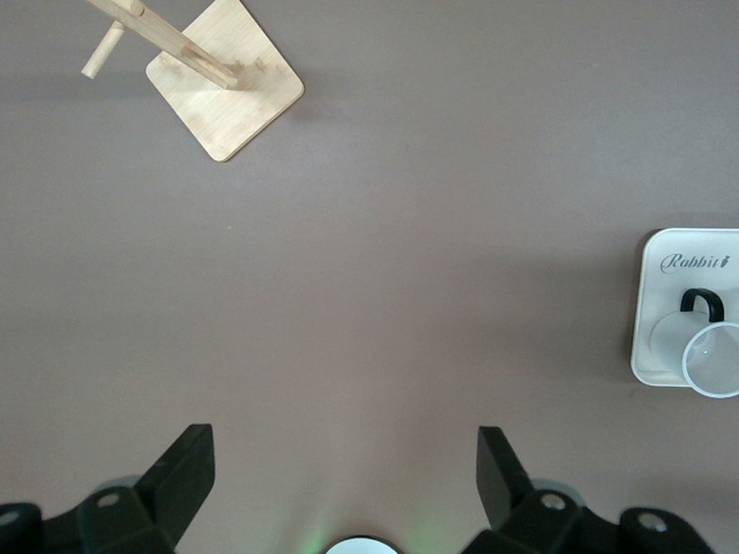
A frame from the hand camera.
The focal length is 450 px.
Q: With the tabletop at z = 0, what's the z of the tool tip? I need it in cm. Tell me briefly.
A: I'd estimate 47.7 centimeters.
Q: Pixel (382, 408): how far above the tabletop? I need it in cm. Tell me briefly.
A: Its height is 0.0 centimeters.
